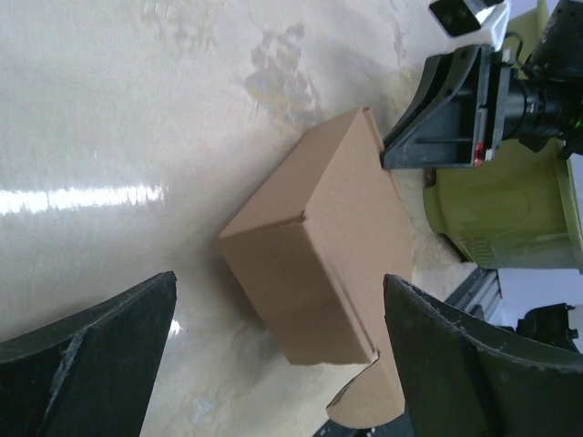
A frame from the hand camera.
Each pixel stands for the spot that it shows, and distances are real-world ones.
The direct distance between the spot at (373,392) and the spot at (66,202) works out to 181 millimeters.
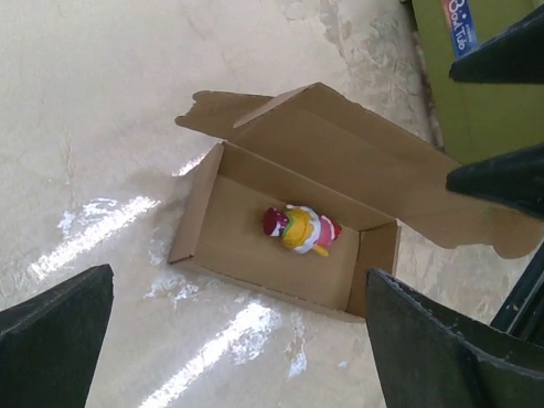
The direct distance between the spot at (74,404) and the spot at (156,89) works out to 296 millimeters.
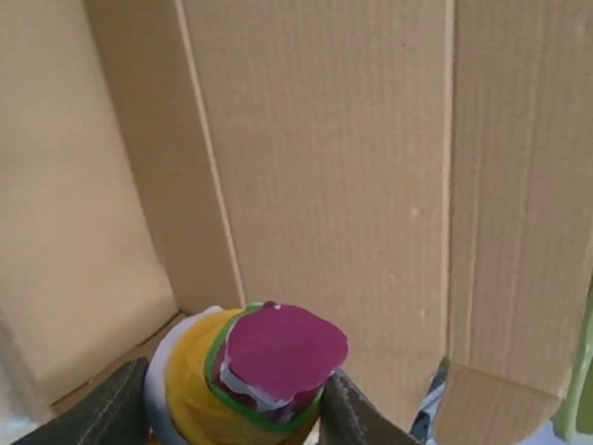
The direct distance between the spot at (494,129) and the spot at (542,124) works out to 14 millimeters.
